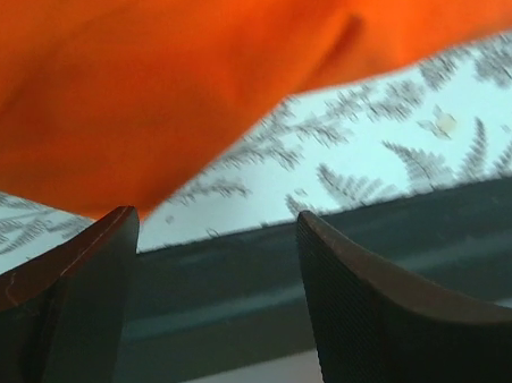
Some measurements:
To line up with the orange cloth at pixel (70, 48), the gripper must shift left.
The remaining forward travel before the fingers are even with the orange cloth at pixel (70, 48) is 2.6 centimetres.
